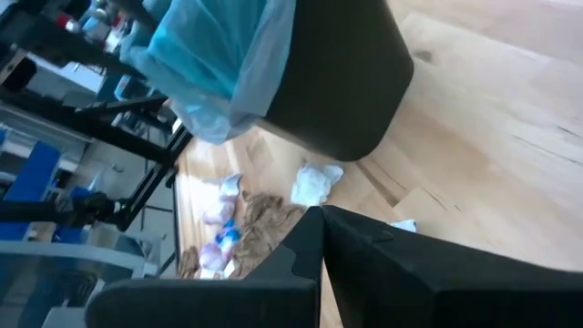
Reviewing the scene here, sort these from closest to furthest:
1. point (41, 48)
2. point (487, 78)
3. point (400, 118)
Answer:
point (41, 48)
point (487, 78)
point (400, 118)

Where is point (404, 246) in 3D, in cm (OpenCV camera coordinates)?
(2.3, 1.7, 6.1)

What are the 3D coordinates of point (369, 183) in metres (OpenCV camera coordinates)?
(0.081, 0.018, 0.313)

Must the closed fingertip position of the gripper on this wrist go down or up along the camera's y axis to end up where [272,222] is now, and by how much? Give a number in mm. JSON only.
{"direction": "down", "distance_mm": 51}

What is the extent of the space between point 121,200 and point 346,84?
83.0 centimetres

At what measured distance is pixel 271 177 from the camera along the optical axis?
0.442 metres

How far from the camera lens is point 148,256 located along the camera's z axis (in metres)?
1.352

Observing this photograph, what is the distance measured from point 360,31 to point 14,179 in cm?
482.8

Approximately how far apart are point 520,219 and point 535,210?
0.036 ft

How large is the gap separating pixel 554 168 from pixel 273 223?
0.271 m

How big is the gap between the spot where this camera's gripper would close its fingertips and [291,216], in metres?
0.261

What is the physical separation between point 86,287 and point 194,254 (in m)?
1.054

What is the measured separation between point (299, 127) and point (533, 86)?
19.4 cm

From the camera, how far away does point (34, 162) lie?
3.888 meters

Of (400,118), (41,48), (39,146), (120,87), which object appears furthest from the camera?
(39,146)

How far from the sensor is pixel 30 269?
1060 mm

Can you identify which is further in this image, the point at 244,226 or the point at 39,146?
the point at 39,146

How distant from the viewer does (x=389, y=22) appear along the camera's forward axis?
0.268 metres

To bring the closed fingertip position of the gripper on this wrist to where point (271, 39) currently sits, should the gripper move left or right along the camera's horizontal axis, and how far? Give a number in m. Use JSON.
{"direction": "left", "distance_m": 0.024}

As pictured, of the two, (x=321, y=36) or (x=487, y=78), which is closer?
(x=321, y=36)

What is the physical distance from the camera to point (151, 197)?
822mm

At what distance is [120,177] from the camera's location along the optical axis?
4057 millimetres

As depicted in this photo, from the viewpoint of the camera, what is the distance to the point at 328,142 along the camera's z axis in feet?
0.958

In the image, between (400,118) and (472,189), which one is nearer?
(472,189)

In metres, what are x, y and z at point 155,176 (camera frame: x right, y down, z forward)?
(-0.369, 0.027, 0.784)

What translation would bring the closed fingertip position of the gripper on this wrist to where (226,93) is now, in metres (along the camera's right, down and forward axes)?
(-0.055, -0.067, 0.087)

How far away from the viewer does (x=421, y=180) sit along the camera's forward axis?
0.897 ft
